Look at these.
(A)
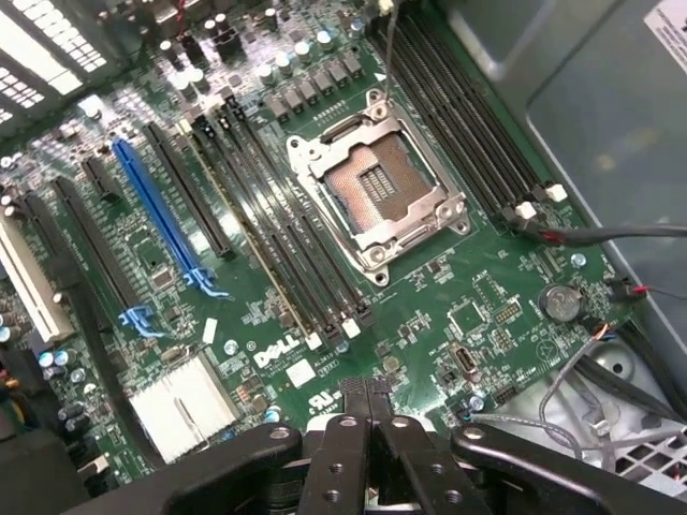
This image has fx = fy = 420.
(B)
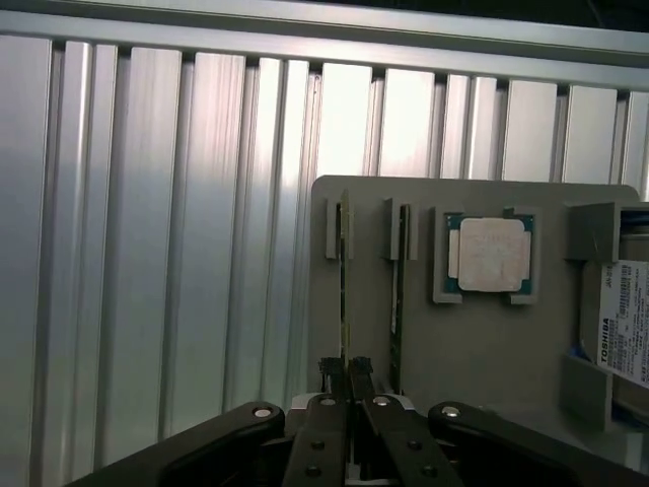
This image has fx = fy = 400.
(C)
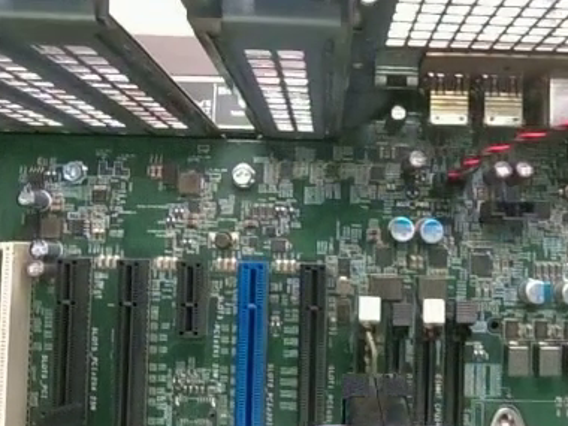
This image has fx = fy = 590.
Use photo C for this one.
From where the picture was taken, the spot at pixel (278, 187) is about 8.1 in away.
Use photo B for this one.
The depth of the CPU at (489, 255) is 9.2 in.
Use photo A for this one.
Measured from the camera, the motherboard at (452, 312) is 9.5 in away.
